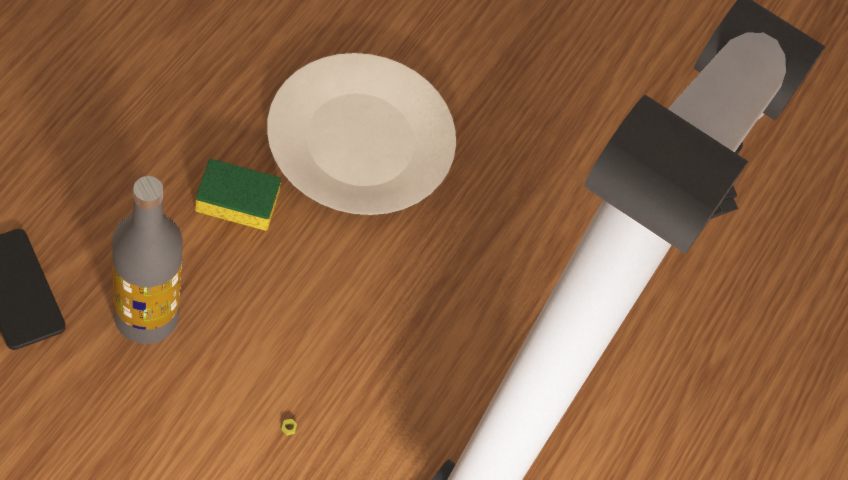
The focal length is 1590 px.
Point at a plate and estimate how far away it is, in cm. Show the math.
Position in the image: (361, 134)
Edge pixels: (269, 114), (454, 153)
Size in pixels = √((454 − 269)² + (153 − 114)²) = 189 px
Actual size ≈ 24.2 cm
Depth = focal length × actual size ÷ size in pixels = 1590 × 24.2 ÷ 189 = 203.6 cm
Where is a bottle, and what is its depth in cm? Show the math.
Position in the image: (147, 267)
Edge pixels: (113, 260), (181, 260)
Size in pixels = 181 − 113 = 68 px
Actual size ≈ 7.3 cm
Depth = focal length × actual size ÷ size in pixels = 1590 × 7.3 ÷ 68 = 170.7 cm
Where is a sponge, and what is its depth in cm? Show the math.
Position in the image: (237, 194)
Edge pixels: (200, 184), (275, 204)
Size in pixels = √((275 − 200)² + (204 − 184)²) = 78 px
Actual size ≈ 9.6 cm
Depth = focal length × actual size ÷ size in pixels = 1590 × 9.6 ÷ 78 = 195.7 cm
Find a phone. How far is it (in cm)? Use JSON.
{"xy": [25, 294], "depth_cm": 187.8}
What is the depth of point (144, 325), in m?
1.84
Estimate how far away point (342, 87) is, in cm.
208.9
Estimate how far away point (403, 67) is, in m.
2.10
